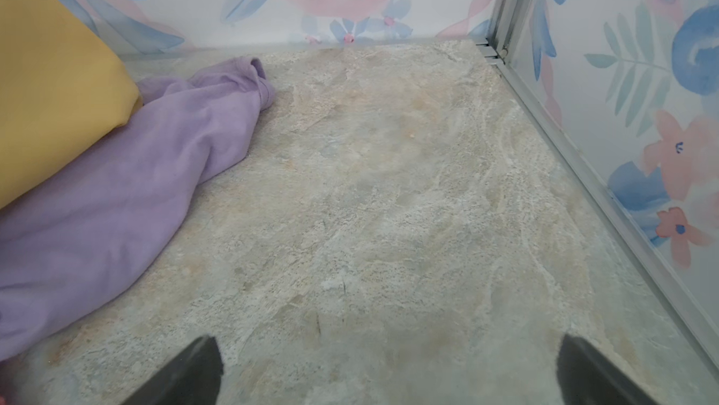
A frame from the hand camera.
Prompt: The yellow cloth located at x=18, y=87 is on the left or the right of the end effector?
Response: left

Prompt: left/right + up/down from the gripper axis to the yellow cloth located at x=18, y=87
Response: left: 0.213 m and up: 0.024 m

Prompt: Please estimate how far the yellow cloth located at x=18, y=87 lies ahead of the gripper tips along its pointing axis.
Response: 0.143 m

